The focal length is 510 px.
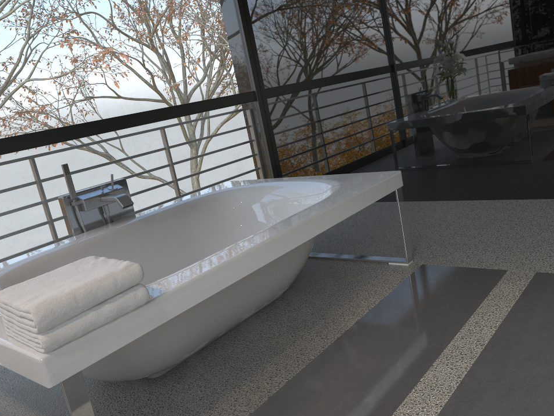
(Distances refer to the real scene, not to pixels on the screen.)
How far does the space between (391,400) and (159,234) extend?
1.66 m

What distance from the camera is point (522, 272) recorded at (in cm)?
237

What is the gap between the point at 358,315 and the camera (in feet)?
7.49

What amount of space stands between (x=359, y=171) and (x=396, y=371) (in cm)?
259

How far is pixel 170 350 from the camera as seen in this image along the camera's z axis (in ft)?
6.45

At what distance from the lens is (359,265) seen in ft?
9.43

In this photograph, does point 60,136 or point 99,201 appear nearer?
point 99,201

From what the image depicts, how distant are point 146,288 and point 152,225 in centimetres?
143

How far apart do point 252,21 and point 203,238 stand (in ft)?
7.61

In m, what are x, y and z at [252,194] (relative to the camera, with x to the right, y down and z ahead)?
(-0.15, -0.08, 3.13)

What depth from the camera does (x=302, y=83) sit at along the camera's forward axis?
4.33m

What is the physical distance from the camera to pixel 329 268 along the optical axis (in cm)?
292

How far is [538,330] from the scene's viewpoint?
1.87 m

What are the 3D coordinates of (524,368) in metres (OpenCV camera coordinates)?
(0.80, 0.52, 1.67)

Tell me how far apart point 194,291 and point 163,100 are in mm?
16196

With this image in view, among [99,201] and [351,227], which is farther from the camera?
[351,227]

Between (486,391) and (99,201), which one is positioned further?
(99,201)

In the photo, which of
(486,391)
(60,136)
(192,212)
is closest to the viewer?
(486,391)

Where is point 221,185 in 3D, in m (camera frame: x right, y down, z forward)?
(-0.37, -0.15, 3.40)

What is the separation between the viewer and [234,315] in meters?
2.23

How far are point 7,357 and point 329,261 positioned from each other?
76.0 inches

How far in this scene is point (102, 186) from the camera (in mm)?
2893

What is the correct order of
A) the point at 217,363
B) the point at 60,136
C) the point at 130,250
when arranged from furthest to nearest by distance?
the point at 60,136 > the point at 130,250 > the point at 217,363
